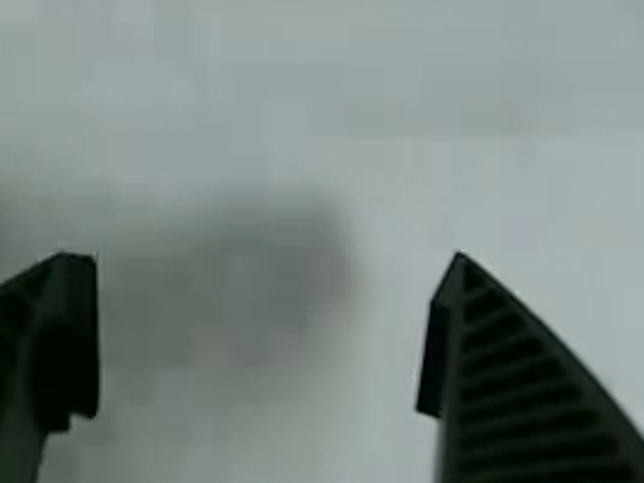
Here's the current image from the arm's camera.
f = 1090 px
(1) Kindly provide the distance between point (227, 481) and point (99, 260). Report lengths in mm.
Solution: 32 mm
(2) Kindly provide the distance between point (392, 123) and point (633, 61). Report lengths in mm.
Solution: 31 mm
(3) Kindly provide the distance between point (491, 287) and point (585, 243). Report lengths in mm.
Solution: 27 mm
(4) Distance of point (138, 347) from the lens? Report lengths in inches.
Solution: 5.5 in
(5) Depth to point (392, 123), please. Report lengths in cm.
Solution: 14.2 cm
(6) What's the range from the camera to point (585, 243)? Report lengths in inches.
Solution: 5.7 in
